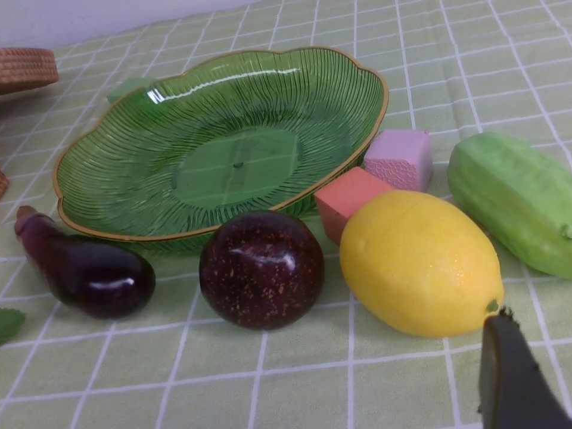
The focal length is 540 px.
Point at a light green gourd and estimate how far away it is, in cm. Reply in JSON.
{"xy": [537, 206], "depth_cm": 28.2}
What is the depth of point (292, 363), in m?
0.286
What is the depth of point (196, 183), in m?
0.433
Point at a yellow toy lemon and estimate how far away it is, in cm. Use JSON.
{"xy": [417, 252], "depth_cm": 25.6}
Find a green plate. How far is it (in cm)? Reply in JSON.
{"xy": [221, 143], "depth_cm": 47.2}
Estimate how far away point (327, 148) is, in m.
0.430
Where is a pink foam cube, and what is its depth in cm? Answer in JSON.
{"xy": [399, 154], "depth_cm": 35.1}
